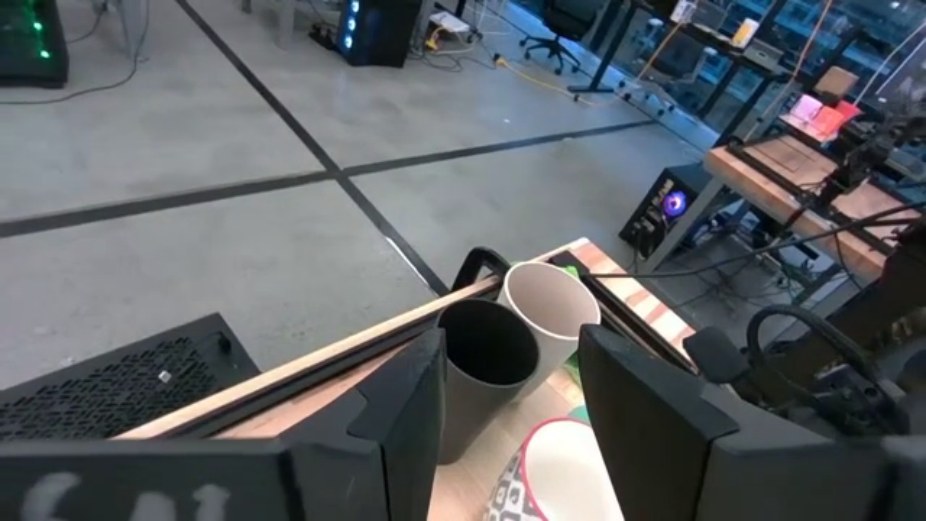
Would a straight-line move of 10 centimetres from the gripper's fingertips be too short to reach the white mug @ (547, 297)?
yes
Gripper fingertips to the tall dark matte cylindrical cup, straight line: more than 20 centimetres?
yes
